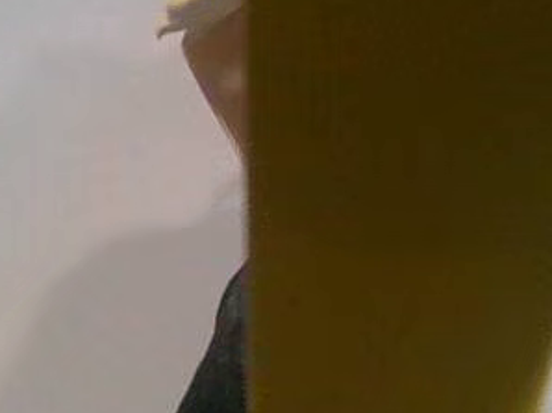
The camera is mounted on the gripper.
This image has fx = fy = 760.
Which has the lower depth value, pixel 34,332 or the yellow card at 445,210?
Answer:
the yellow card at 445,210
